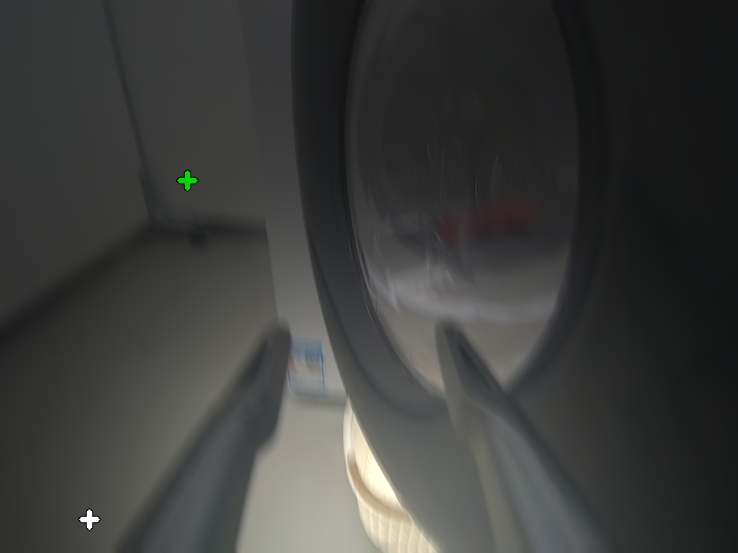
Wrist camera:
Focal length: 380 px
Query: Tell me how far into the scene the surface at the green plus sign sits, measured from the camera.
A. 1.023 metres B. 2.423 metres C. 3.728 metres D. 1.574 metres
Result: A. 1.023 metres
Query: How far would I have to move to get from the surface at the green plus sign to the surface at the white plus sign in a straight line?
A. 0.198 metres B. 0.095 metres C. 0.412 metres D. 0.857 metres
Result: D. 0.857 metres
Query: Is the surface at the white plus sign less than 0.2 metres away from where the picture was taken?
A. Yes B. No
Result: B. No
